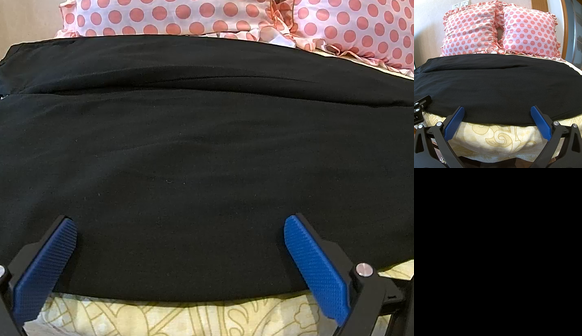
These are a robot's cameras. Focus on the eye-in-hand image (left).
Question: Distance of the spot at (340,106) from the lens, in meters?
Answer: 0.220 m

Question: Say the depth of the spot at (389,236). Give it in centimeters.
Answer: 11.2 cm

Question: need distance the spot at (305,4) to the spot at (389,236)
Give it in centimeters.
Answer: 50.1 cm

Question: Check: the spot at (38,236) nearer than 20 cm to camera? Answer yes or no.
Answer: yes

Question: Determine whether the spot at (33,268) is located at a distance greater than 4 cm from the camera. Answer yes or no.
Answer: yes

